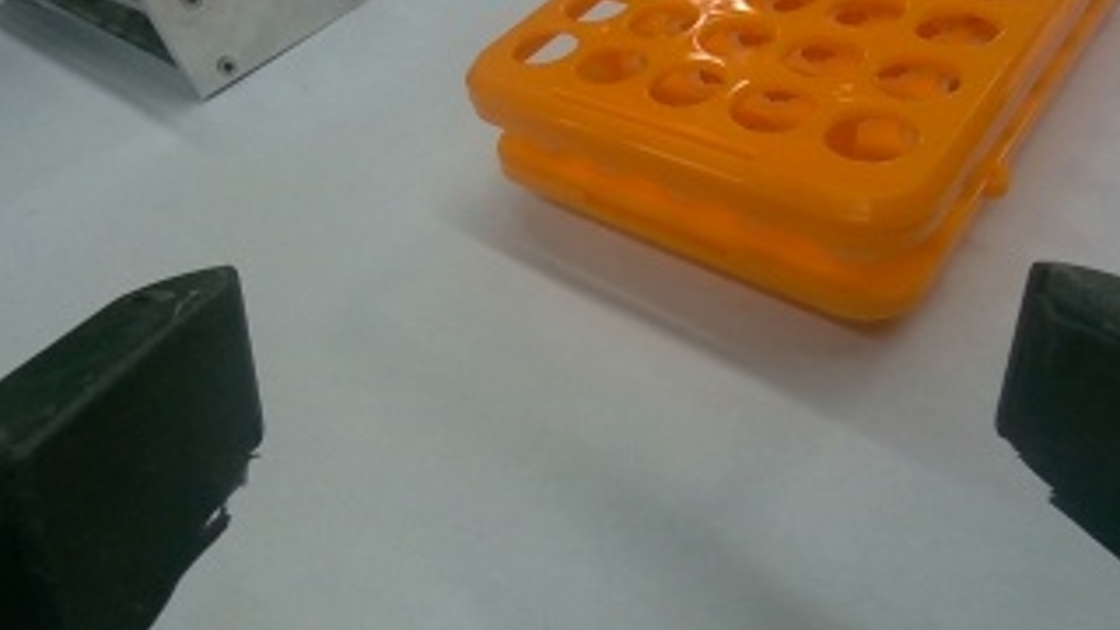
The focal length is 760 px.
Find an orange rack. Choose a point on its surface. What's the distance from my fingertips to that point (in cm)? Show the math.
Where the fingertips would meet: pixel (633, 341), depth ≈ 11.2 cm
Orange rack: pixel (771, 92), depth ≈ 17.3 cm
Forward = object depth − fingertip depth = 17.3 − 11.2 = 6.1 cm
Right of the fingertips ≈ 3.7 cm
Down from the fingertips ≈ -5.3 cm
Straight-line distance = √(forward² + right² + down²) = √(6.1² + 3.7² + (-5.3)²) = 8.9 cm
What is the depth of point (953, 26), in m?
0.18
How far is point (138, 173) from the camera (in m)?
0.29
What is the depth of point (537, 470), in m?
0.17
